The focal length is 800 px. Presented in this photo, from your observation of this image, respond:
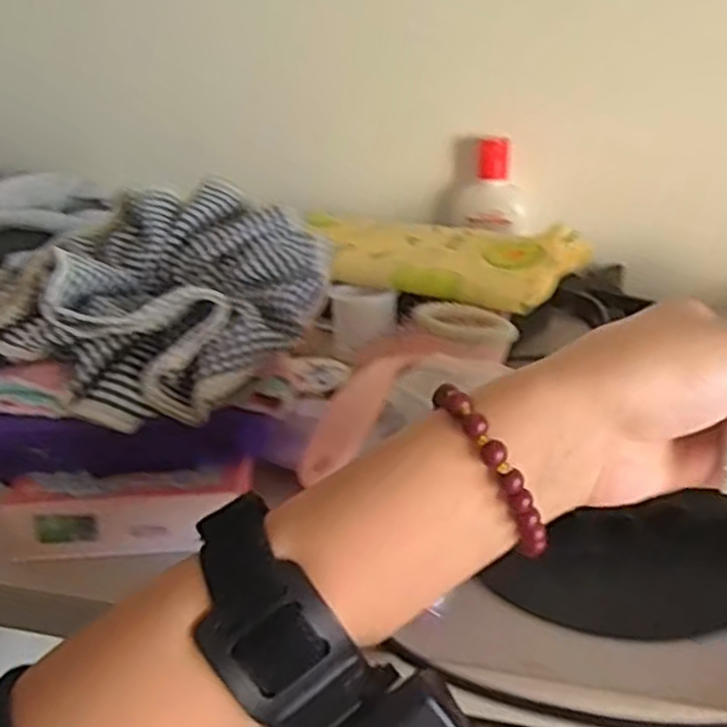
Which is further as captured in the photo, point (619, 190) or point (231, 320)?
point (619, 190)

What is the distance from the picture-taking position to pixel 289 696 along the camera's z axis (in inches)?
9.15

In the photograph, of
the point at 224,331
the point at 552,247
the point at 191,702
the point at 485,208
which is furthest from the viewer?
the point at 485,208

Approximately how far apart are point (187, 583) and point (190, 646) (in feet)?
0.057

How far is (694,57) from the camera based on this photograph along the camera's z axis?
631 millimetres

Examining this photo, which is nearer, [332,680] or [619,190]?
[332,680]

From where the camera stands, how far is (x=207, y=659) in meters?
0.222

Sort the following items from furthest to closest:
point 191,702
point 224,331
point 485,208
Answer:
1. point 485,208
2. point 224,331
3. point 191,702

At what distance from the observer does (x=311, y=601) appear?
0.228m

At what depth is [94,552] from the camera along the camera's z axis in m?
0.338

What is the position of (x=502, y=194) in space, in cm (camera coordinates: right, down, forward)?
(10.6, -12.8, 61.8)

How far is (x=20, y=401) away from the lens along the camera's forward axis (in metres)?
0.345

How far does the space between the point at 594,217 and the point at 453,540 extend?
49.6 cm

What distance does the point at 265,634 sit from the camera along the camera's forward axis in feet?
0.726

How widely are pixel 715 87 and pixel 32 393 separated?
0.553m

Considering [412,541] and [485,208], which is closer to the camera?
[412,541]

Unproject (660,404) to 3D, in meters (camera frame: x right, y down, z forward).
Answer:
(0.088, 0.012, 0.237)

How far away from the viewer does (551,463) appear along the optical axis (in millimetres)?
239

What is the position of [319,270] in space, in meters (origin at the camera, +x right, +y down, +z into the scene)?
(-0.021, -0.044, 0.380)

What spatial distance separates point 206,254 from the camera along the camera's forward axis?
38.8cm

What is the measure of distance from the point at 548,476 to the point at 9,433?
245 mm

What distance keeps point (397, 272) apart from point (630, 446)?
31.4 centimetres

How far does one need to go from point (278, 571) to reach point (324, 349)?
0.322m
